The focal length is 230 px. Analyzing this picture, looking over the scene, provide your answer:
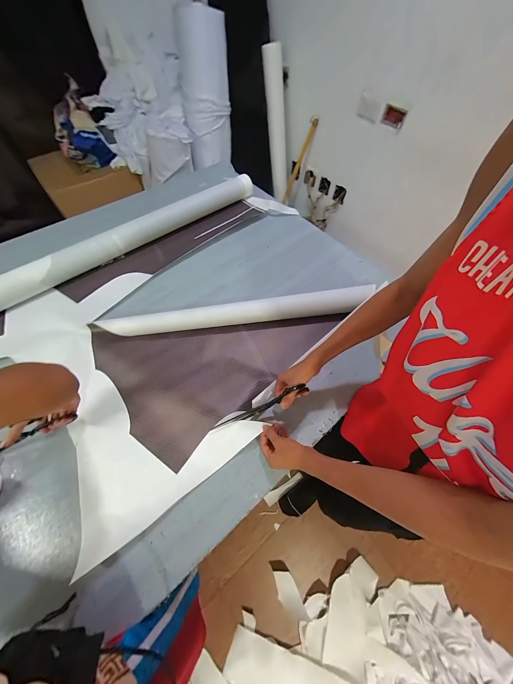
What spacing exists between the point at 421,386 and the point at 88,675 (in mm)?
549

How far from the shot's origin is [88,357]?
24.95 inches

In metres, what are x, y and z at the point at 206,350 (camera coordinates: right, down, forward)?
(-0.142, 0.025, 0.647)

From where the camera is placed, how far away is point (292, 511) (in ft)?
3.396

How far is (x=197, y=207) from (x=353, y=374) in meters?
0.851

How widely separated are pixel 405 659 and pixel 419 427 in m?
1.197

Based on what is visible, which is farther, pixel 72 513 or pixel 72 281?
pixel 72 281

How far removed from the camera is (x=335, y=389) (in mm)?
606

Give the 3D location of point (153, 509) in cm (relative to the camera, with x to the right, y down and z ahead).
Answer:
(-20.9, 34.0, 45.9)

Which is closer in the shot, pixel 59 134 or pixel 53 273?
pixel 53 273

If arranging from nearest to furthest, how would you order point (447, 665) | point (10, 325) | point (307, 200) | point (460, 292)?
point (460, 292)
point (10, 325)
point (447, 665)
point (307, 200)

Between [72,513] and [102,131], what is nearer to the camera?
[72,513]

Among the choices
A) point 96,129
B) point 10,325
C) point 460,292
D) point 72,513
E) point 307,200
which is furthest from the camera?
point 307,200

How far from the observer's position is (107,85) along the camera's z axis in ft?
4.059

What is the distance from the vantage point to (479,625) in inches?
34.35

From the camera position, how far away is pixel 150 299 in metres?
0.726

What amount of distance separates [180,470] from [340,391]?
17.03 inches

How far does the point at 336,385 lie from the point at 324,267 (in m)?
0.430

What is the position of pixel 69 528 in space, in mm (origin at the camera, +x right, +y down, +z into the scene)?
(-384, 383, 465)

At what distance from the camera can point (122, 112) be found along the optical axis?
128.5cm

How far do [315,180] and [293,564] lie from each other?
218.6cm

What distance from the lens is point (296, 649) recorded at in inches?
32.54

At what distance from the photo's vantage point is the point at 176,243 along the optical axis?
2.805 ft
